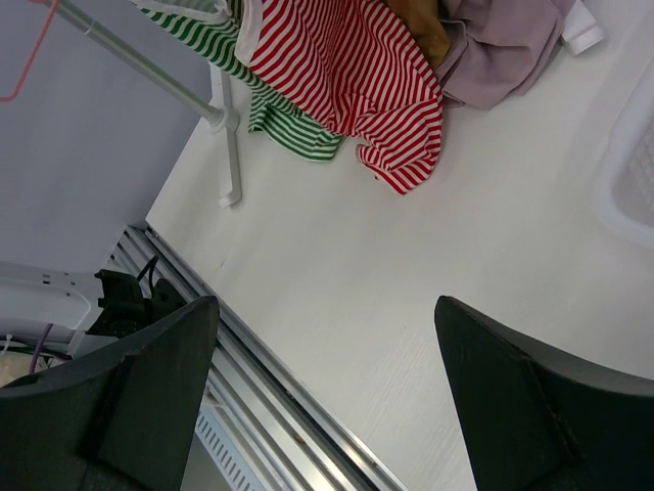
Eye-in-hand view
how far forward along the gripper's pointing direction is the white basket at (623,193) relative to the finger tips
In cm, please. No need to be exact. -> 12
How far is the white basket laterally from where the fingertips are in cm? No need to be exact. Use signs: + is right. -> 21
